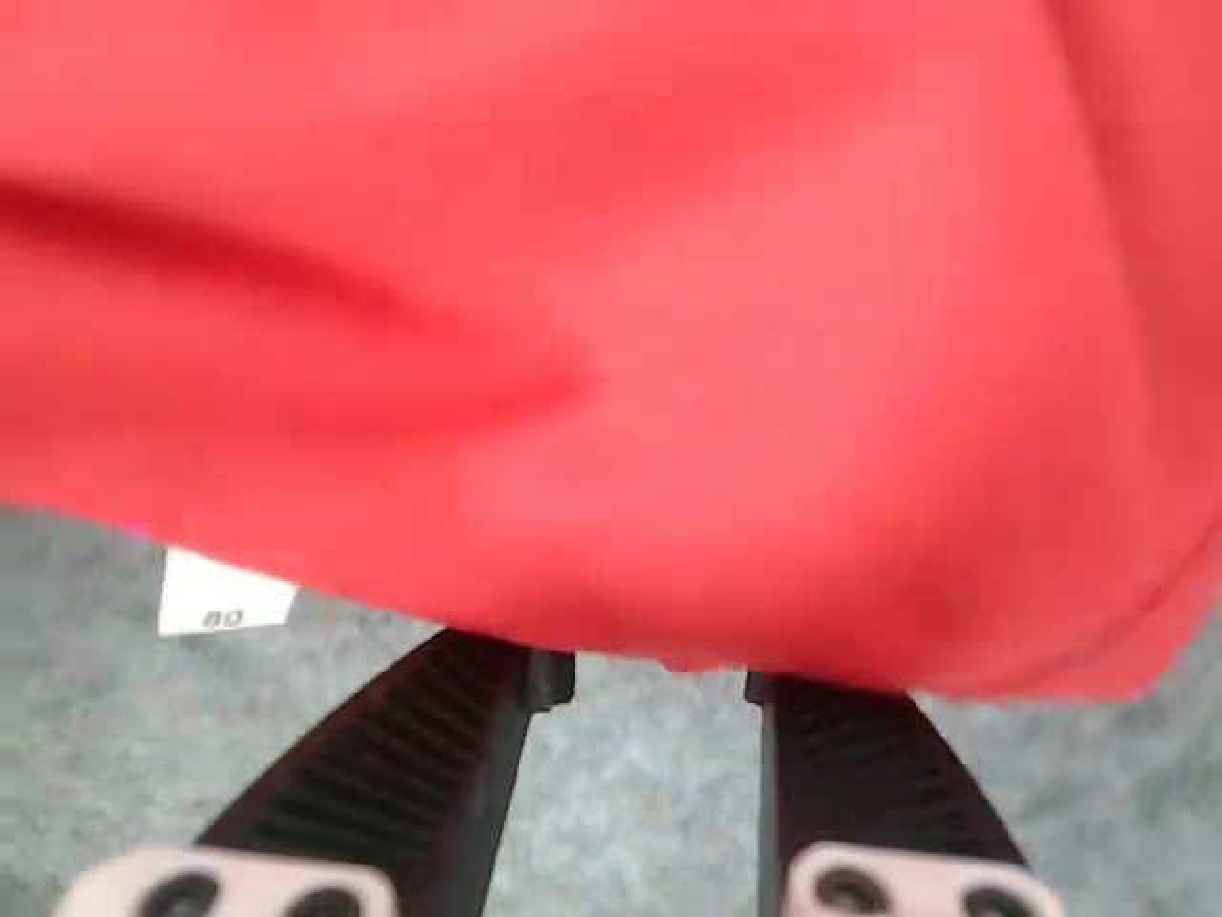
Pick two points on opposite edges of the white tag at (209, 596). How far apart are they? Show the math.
Actual size ~ 2.3 cm
Endpoints: (161, 591), (291, 607)
Apparent size = sqrt((291 - 161)**2 + (607 - 591)**2) = 131 px
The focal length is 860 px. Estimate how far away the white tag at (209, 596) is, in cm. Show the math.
Distance from the camera = focal length * actual size / apparent size = 860 * 2.3 / 131 = 15.1 cm
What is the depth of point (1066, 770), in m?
0.16
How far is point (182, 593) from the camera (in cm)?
15.0
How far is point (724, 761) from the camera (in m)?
0.16
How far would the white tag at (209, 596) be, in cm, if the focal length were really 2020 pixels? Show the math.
Distance from the camera = focal length * actual size / apparent size = 2020 * 2.3 / 131 = 35.5 cm
